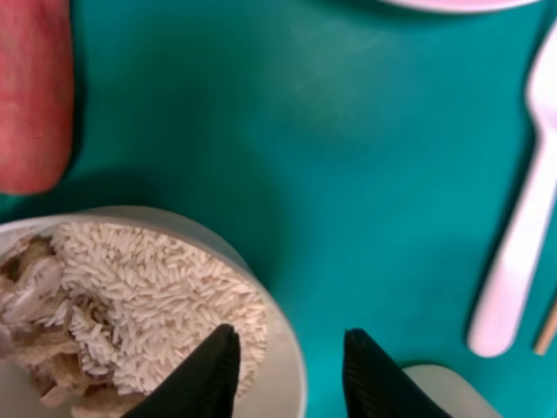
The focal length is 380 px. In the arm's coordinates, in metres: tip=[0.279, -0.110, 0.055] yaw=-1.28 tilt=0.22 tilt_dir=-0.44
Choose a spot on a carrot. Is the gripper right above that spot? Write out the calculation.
Carrot: pixel (14, 93)
Going straight down, the gripper lands at: (268, 252)
Error right in the image: about -0.070 m
Error up in the image: about 0.060 m
Image right, in the arm's axes = (cos(yaw), sin(yaw)) = (cos(-1.28), sin(-1.28)) = (0.287, -0.958)
Image up, in the arm's axes = (-sin(yaw), cos(yaw)) = (0.958, 0.287)
Move = error right * image right + error up * image up = -0.070 * (0.287, -0.958) + 0.060 * (0.958, 0.287) = (0.037, 0.084) m
New position = tip + move = (0.279, -0.110) + (0.037, 0.084) = (0.316, -0.026) m
Length of the move = sqrt(0.037^2 + 0.084^2) = 0.092 m
Lined up (within 0.02 m)? 0.092 >= 0.02, so no
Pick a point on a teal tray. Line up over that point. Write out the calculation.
Teal tray: pixel (303, 139)
Going straight down, the gripper lands at: (268, 252)
Error right in the image: about 0.013 m
Error up in the image: about 0.044 m
Image right, in the arm's axes = (cos(yaw), sin(yaw)) = (cos(-1.28), sin(-1.28)) = (0.287, -0.958)
Image up, in the arm's axes = (-sin(yaw), cos(yaw)) = (0.958, 0.287)
Move = error right * image right + error up * image up = 0.013 * (0.287, -0.958) + 0.044 * (0.958, 0.287) = (0.046, 0.000) m
New position = tip + move = (0.279, -0.110) + (0.046, 0.000) = (0.325, -0.110) m
Length of the move = sqrt(0.046^2 + 0.000^2) = 0.046 m
Lined up already (within 0.02 m)? 0.046 >= 0.02, so no
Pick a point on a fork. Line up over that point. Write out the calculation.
Fork: pixel (535, 174)
Going straight down, the gripper lands at: (268, 252)
Error right in the image: about 0.103 m
Error up in the image: about 0.032 m
Image right, in the arm's axes = (cos(yaw), sin(yaw)) = (cos(-1.28), sin(-1.28)) = (0.287, -0.958)
Image up, in the arm's axes = (-sin(yaw), cos(yaw)) = (0.958, 0.287)
Move = error right * image right + error up * image up = 0.103 * (0.287, -0.958) + 0.032 * (0.958, 0.287) = (0.060, -0.089) m
New position = tip + move = (0.279, -0.110) + (0.060, -0.089) = (0.339, -0.199) m
Length of the move = sqrt(0.060^2 + (-0.089)^2) = 0.107 m
Lined up already (within 0.02 m)? 0.107 >= 0.02, so no
